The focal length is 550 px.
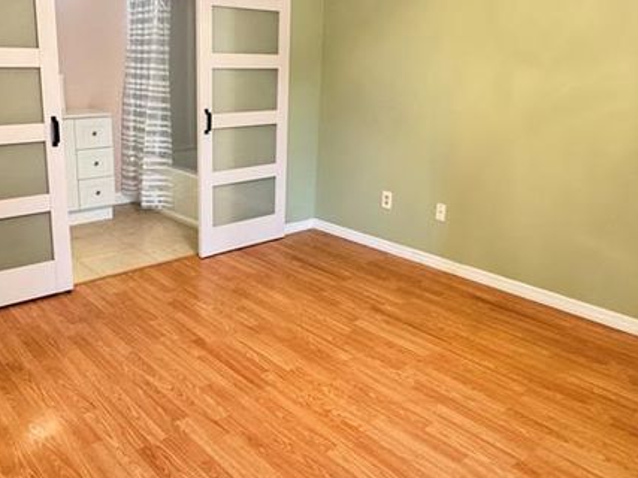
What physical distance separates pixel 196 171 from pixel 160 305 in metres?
1.39

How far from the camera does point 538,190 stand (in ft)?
10.7

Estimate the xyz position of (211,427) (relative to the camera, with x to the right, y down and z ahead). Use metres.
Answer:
(-0.42, 0.71, 2.15)

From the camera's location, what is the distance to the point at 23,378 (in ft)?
7.75

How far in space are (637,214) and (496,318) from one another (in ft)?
2.93

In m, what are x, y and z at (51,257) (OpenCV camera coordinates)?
(-1.55, 0.09, 3.07)

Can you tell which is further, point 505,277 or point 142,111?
point 142,111

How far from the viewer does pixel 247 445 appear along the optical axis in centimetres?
207

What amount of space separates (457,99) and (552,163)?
71 cm

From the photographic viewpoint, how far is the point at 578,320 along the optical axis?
3.20 m

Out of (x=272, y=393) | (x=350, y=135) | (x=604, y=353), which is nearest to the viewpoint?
(x=272, y=393)

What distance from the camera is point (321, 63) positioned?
4.21 m

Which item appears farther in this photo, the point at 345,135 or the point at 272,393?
the point at 345,135

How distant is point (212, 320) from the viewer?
296 centimetres

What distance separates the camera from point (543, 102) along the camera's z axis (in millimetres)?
3119

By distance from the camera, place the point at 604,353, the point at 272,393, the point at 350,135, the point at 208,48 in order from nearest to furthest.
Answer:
1. the point at 272,393
2. the point at 604,353
3. the point at 208,48
4. the point at 350,135

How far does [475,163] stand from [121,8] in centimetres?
346

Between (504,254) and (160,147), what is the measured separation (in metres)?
2.93

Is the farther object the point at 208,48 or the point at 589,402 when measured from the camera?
the point at 208,48

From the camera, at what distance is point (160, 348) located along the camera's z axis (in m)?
2.66

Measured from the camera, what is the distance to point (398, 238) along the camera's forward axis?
13.2ft

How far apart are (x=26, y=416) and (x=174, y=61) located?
3.20 m

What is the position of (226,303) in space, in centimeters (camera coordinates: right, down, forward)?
(-55, 35, 317)
